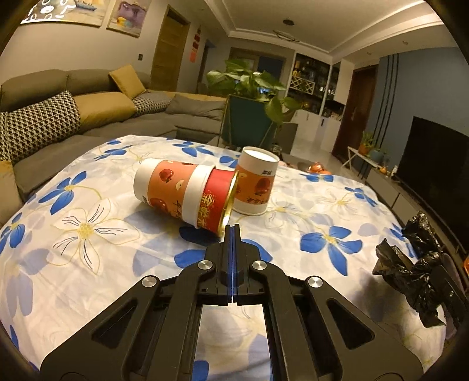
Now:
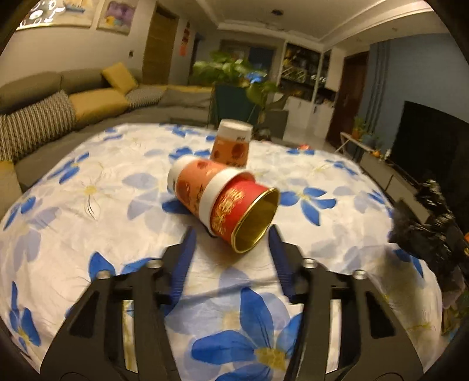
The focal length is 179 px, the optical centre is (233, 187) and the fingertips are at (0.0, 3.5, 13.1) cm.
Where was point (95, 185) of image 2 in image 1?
[91, 224]
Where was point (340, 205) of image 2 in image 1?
[366, 248]
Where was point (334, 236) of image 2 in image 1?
[362, 287]
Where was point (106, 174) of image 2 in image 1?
[104, 208]
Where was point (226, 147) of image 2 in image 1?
[249, 181]
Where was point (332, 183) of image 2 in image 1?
[356, 219]
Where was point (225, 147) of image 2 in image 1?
[248, 181]
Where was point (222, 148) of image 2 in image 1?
[244, 181]
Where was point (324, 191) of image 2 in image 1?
[349, 231]
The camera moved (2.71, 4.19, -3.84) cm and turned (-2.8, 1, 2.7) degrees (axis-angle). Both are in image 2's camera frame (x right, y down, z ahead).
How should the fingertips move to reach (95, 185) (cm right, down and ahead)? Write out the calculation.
In image 1: (91, 224)
Lens distortion: too large to triangulate
Estimated depth ~ 18.3 cm
Right of the camera ~ -18.1 cm
Down from the camera ~ -0.2 cm
From the fingertips = (right, down, depth) - fingertips = (-18.1, -0.2, 18.3) - (0.0, 3.5, 13.1) = (-18.1, -3.7, 5.2) cm
Would closing now pinch that exact spot? no
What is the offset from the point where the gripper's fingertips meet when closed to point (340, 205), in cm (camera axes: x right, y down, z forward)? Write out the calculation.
In image 1: (366, 248)
Lens distortion: too large to triangulate
Estimated depth ~ 24.3 cm
Right of the camera ~ 16.6 cm
Down from the camera ~ 2.8 cm
From the fingertips = (right, down, depth) - fingertips = (16.6, 2.8, 24.3) - (0.0, 3.5, 13.1) = (16.6, -0.7, 11.2) cm
Would closing now pinch that exact spot? no
